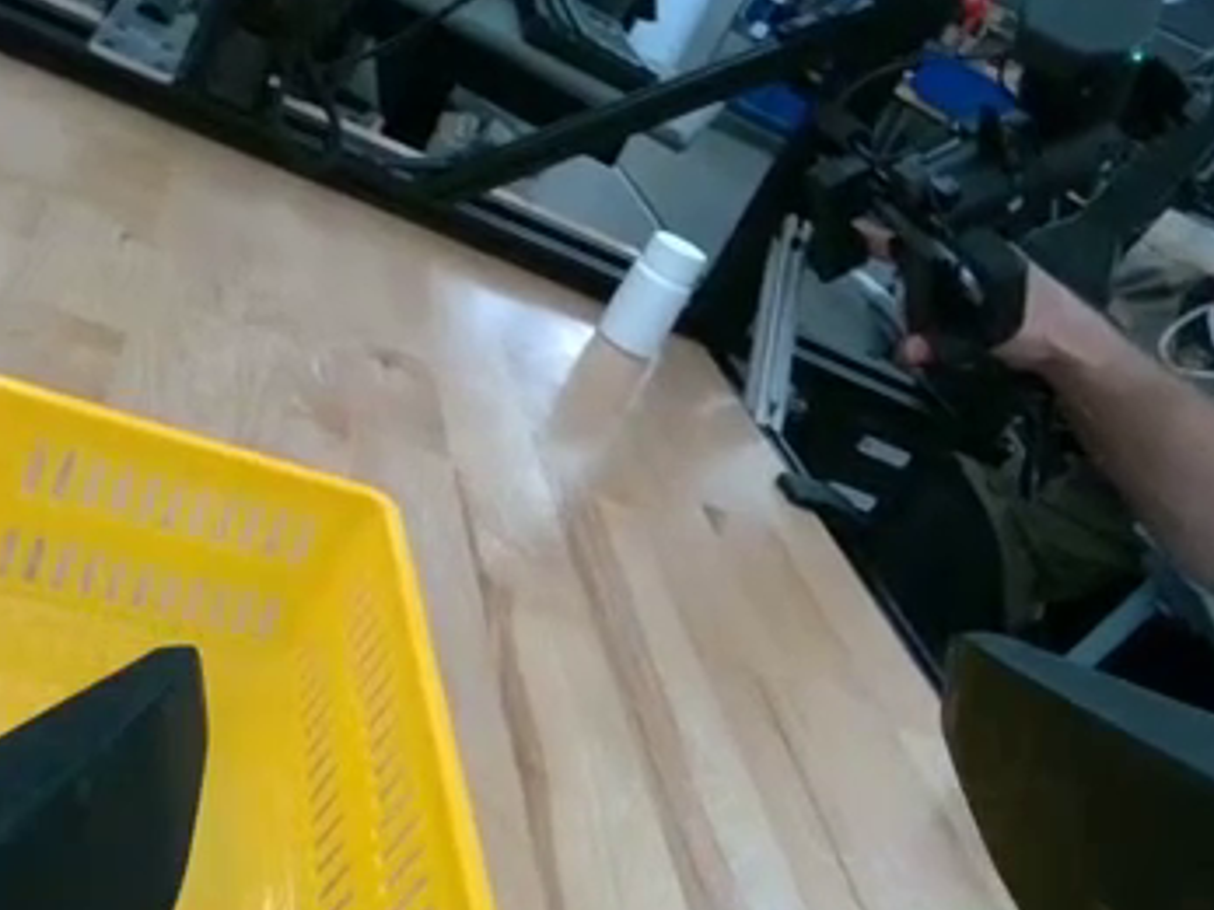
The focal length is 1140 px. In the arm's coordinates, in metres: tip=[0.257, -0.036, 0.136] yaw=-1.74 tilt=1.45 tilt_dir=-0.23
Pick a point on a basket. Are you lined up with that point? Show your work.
Basket: at (117, 537)
Where the gripper would land, going straight down: below the image
Gap right in the image ≈ -0.053 m
Gap up in the image ≈ 0.164 m
Image right, in the arm's axes = (cos(yaw), sin(yaw)) = (cos(-1.74), sin(-1.74)) = (-0.168, -0.986)
Image up, in the arm's axes = (-sin(yaw), cos(yaw)) = (0.986, -0.168)
Move = gap right · image right + gap up · image up = -0.053 · (-0.168, -0.986) + 0.164 · (0.986, -0.168) = (0.171, 0.025) m
Target = tip + move = (0.257, -0.036) + (0.171, 0.025) = (0.428, -0.011) m
Distance to move = √(0.171² + 0.025²) = 0.173 m
Lined up (within 0.02 m)? 0.173 ≥ 0.02, so no
